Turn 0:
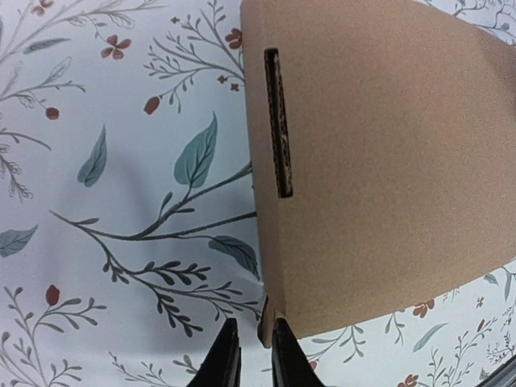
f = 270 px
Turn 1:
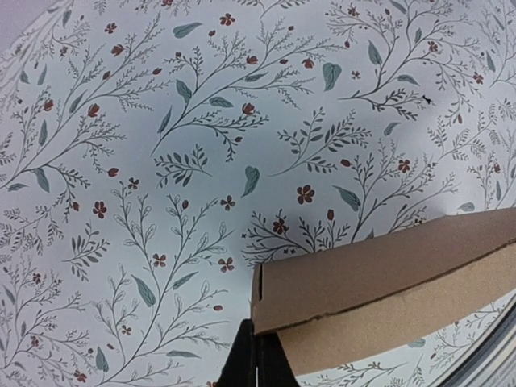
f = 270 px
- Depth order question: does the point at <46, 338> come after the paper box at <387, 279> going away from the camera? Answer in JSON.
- {"estimate": true}
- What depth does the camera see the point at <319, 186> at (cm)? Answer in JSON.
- {"estimate_cm": 24.0}
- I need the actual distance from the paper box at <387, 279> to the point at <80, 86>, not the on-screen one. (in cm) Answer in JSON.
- {"estimate_cm": 33.3}
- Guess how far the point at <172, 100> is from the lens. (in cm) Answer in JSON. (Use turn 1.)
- {"estimate_cm": 24.8}
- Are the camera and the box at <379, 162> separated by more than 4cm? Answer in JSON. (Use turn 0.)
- {"estimate": true}
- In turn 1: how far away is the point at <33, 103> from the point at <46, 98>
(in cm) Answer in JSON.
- {"estimate_cm": 2.4}
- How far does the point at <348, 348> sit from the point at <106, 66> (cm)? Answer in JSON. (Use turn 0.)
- {"estimate_cm": 18.4}
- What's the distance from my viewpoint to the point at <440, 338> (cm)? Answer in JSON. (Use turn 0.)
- {"estimate_cm": 13.9}
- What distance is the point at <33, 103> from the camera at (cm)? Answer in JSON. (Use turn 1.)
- {"estimate_cm": 25.2}
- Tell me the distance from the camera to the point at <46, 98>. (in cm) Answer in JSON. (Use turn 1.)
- {"estimate_cm": 25.1}
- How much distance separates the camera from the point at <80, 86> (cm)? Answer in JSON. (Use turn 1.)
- {"estimate_cm": 25.2}
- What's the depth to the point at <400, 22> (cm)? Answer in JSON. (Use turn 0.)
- {"estimate_cm": 9.3}
